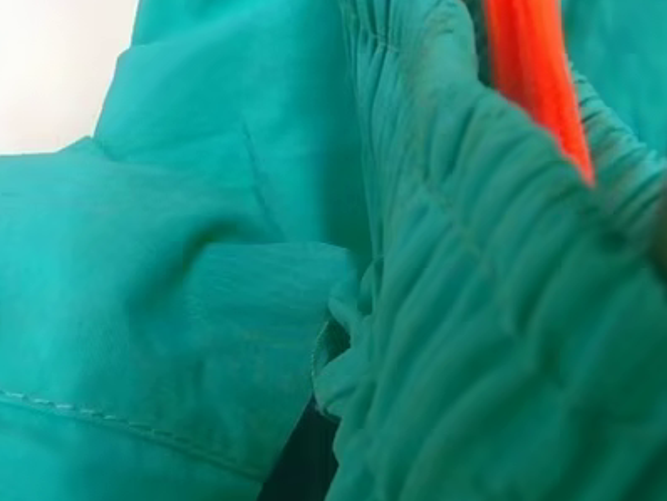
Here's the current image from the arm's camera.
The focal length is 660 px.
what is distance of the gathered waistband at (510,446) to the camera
5.6 centimetres or so.
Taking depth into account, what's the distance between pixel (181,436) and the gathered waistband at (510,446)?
Looks like 5.0 centimetres.
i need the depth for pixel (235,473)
It's roughly 8.8 centimetres from the lens.
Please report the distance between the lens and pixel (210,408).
I'd say 9.3 centimetres.
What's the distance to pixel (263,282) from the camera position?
It's 10.7 centimetres away.
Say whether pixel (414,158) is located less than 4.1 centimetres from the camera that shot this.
No
